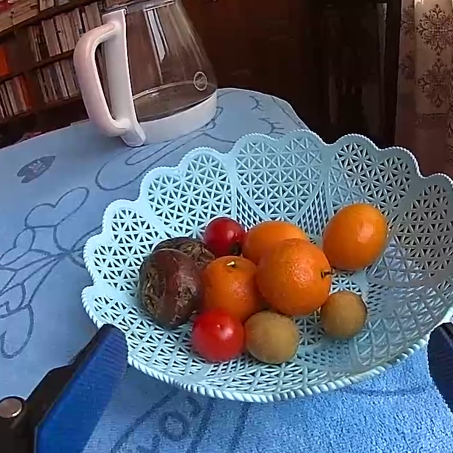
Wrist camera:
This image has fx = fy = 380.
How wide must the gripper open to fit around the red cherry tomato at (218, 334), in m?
0.025 m.

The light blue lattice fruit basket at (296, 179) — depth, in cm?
28.5 cm.

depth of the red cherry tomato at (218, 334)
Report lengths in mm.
169 mm.

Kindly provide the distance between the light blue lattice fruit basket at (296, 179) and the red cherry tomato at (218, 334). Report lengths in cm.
15.0 cm.

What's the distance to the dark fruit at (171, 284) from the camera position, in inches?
7.1 in.

